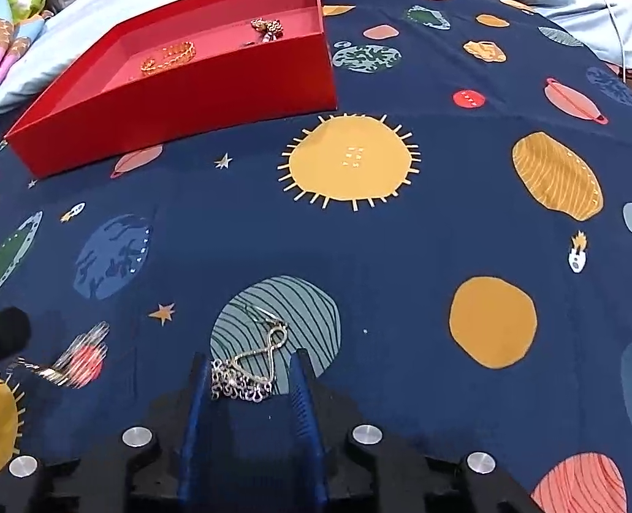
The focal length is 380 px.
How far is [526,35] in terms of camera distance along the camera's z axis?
26.2cm

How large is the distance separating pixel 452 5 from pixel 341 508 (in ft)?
1.372

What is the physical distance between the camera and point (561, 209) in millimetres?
149

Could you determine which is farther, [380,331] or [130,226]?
[130,226]

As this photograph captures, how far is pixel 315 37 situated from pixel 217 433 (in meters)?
0.187

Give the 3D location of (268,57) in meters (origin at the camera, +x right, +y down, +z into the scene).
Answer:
(-0.022, -0.107, 0.183)

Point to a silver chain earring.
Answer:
(251,368)

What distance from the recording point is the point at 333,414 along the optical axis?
89 mm

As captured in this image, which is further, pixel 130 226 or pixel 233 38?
pixel 233 38

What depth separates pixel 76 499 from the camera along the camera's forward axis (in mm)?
53

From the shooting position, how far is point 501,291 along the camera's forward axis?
13.2 centimetres

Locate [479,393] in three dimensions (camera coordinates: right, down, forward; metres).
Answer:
(0.056, 0.044, 0.112)

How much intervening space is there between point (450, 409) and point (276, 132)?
16.9 centimetres

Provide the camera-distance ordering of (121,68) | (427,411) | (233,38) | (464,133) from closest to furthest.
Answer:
(427,411)
(464,133)
(233,38)
(121,68)

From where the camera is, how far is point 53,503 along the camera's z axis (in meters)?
0.051

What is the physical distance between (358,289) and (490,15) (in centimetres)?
33.9

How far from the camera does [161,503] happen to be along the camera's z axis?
59mm

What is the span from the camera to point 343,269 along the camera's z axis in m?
0.149
